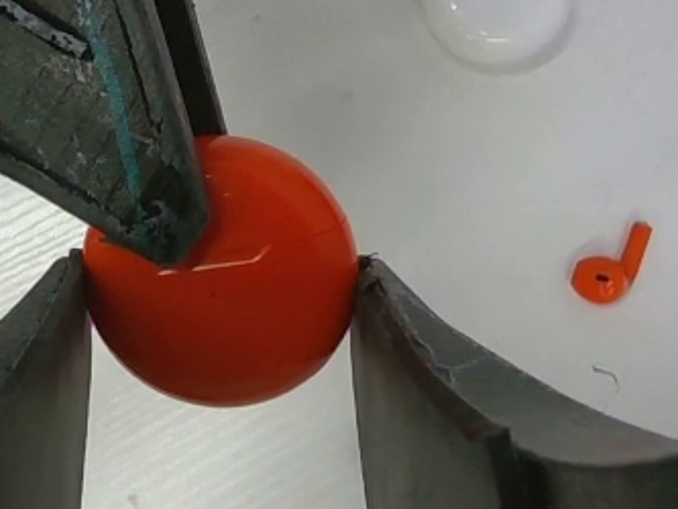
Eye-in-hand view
### what is distance of the spot at x=393, y=408 to the camera
Close to 0.115 m.

### Which is at a greater distance from the camera, the spot at x=662, y=25 or the spot at x=100, y=127?
It's the spot at x=662, y=25.

### What's the distance from my viewpoint to the spot at x=265, y=60?
It's about 0.276 m away.

### Is the separation between the spot at x=469, y=123 and the camera under 0.12 m? Return a boolean.
false

### From this vantage point, how far off is the spot at x=180, y=123?
It's 0.118 m away.

### Say whether the spot at x=426, y=72 is located less than 0.6 m from the camera that shot this. Return a boolean.
true

